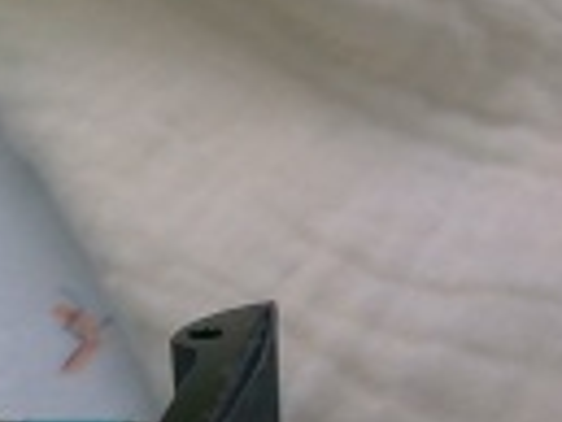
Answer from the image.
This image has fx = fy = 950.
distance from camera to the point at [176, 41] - 15.2 centimetres
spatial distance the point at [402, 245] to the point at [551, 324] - 2.2 centimetres
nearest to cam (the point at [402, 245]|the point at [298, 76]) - the point at [402, 245]
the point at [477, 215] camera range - 12.9 centimetres
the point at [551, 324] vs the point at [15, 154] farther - the point at [15, 154]
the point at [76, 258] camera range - 14.1 centimetres
